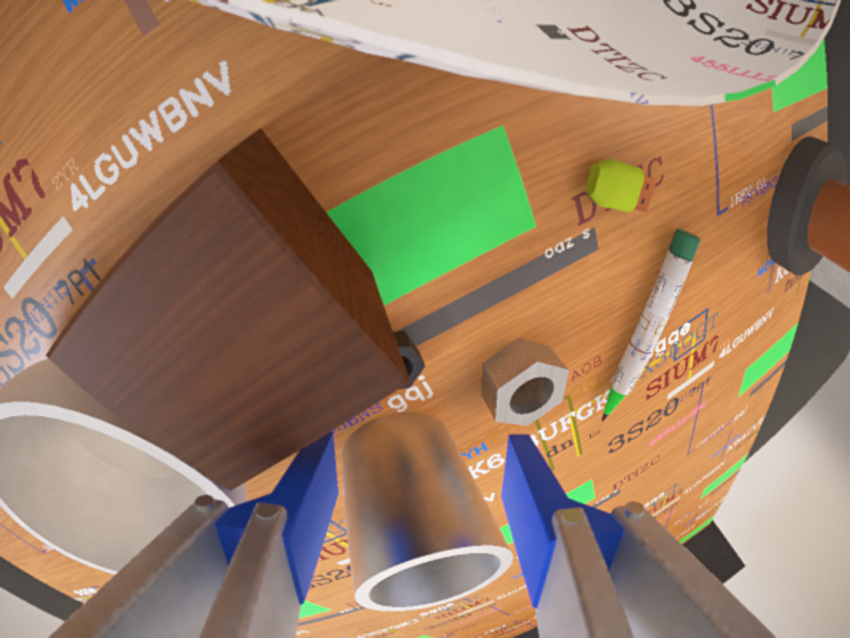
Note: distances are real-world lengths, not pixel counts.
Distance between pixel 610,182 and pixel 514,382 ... 8.2 centimetres
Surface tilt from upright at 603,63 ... 25 deg
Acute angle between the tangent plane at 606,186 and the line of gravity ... 77 deg
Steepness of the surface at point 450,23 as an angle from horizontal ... 51 deg
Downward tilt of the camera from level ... 54 deg
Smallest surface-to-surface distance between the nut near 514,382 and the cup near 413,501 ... 2.0 centimetres
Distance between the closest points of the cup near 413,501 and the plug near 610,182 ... 11.0 centimetres
